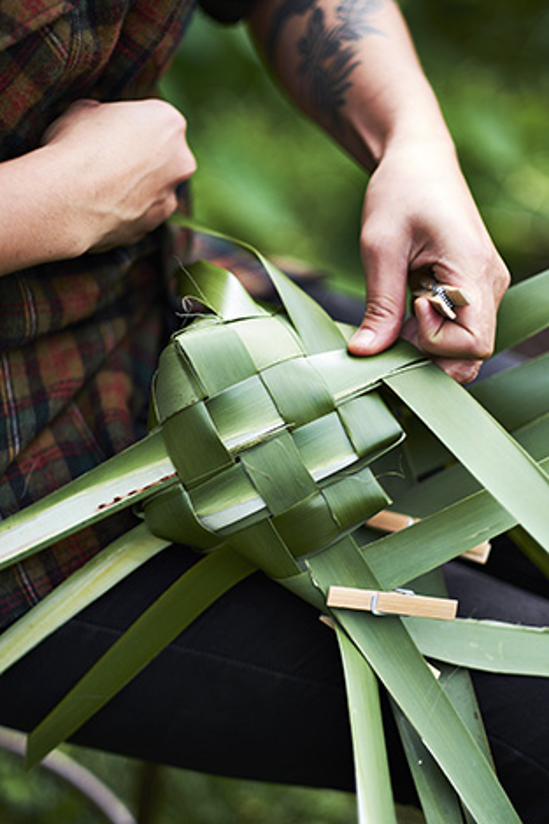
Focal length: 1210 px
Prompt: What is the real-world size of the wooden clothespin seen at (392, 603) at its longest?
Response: 7.0 centimeters

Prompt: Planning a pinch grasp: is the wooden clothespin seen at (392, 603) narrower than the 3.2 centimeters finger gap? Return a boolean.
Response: True

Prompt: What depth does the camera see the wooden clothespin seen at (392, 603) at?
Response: 65.7 centimeters

